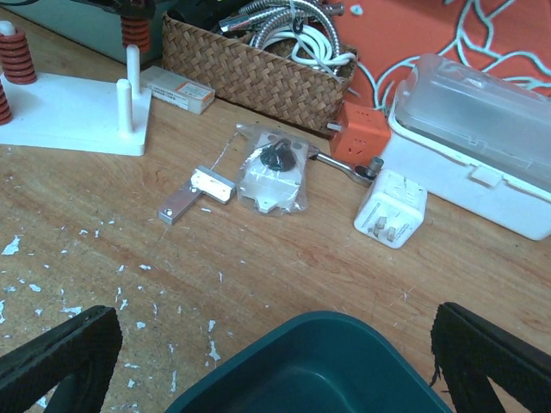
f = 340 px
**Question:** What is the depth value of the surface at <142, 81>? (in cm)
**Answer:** roughly 43.6 centimeters

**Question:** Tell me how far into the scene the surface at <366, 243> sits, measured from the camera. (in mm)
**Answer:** roughly 362 millimeters

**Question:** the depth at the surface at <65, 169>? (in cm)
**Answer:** roughly 32.3 centimeters

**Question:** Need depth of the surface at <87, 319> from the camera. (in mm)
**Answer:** roughly 81 millimeters

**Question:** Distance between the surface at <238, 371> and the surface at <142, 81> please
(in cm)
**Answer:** roughly 38.9 centimeters

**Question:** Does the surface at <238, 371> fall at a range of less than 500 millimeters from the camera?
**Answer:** yes

